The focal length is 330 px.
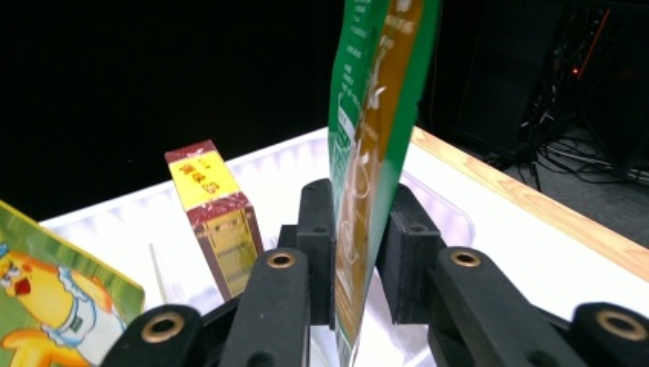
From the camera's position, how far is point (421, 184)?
0.196 meters

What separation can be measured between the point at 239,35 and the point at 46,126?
566 mm

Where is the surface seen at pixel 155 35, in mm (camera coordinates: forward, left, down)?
(874, 446, -390)

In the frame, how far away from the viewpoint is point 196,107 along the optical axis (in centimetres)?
103.2

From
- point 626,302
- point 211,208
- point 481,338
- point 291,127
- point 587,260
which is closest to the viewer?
point 481,338

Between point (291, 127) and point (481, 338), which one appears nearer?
point (481, 338)

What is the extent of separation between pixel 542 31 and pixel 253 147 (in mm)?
1092

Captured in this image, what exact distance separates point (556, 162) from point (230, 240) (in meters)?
1.745

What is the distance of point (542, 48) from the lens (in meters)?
1.167

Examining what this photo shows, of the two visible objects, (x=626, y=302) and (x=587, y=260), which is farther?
(x=587, y=260)

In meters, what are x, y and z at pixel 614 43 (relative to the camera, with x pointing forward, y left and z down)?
(1.425, -1.251, -0.603)

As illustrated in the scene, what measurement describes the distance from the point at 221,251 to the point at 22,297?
80mm

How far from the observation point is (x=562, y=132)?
1.657 meters

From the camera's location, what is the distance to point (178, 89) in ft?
3.198

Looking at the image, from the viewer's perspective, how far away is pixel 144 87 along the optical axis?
0.927 metres

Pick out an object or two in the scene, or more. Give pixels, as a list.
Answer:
- pouch [375, 130]

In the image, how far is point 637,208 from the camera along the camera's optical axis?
4.149 ft

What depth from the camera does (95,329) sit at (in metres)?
0.154
